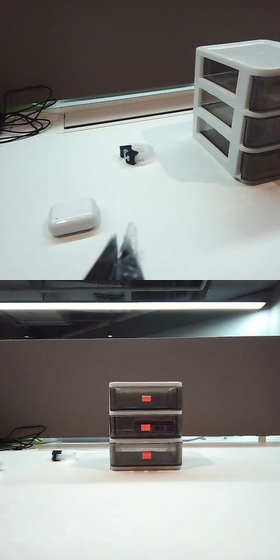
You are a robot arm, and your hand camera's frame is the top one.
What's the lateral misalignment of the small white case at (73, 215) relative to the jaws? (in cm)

left: 7.5

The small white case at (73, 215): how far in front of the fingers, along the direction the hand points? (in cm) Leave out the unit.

15.9

